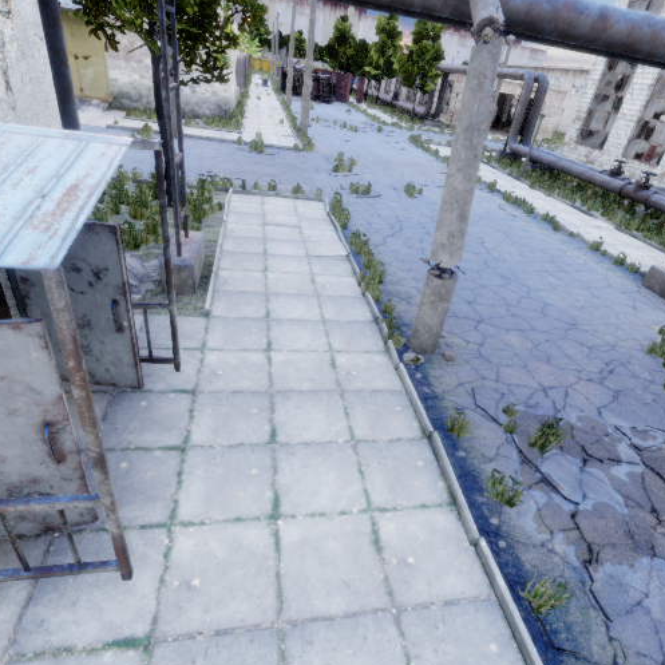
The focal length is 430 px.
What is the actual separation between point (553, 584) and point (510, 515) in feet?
2.60

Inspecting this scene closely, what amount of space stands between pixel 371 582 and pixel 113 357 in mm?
3933

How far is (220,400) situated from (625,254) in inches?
570

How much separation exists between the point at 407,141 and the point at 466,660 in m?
32.8

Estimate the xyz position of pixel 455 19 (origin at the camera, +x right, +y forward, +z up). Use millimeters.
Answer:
(1920, 6641, 4847)

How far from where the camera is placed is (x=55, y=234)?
2.24 m

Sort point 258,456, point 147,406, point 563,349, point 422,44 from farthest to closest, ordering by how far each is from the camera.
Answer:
point 422,44
point 563,349
point 147,406
point 258,456

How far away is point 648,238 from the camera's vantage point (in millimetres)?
15907

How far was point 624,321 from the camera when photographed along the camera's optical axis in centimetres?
949

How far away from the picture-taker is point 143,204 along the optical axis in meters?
11.4

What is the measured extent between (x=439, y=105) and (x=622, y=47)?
1570 inches

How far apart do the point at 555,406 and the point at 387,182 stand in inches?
563

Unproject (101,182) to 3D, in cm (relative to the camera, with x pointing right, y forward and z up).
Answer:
(-141, 271, 92)

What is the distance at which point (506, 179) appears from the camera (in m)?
23.2

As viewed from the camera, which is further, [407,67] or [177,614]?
[407,67]

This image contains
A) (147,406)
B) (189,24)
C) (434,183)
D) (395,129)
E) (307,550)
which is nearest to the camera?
(307,550)

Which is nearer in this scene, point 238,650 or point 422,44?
point 238,650

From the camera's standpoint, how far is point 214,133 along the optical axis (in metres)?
23.2

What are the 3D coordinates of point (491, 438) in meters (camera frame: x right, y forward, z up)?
(2.19, 5.74, -1.45)

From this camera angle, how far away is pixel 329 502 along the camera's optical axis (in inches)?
182

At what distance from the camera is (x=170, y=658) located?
3.28 m

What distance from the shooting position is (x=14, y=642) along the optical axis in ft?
10.8

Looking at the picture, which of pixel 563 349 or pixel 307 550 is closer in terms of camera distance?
pixel 307 550
